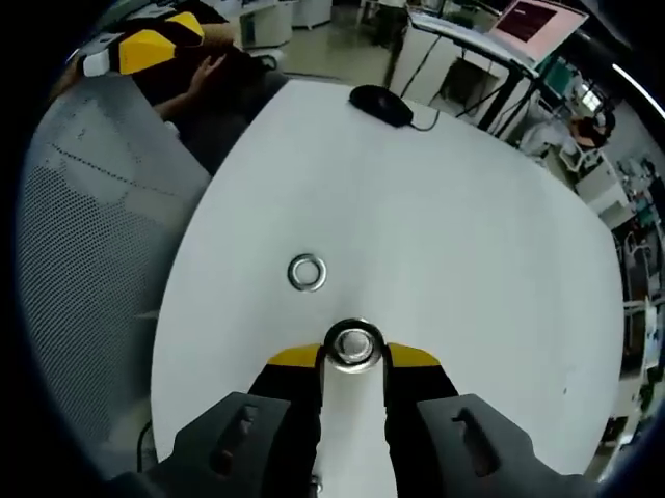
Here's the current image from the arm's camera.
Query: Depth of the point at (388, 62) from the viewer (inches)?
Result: approximately 73.9 in
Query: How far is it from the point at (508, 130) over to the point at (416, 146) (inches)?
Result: approximately 79.8 in
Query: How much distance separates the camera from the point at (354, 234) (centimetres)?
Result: approximately 22.3 cm
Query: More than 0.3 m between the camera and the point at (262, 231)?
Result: no
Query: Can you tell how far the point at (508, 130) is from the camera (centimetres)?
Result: approximately 140.0 cm
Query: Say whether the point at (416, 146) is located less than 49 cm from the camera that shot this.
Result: yes
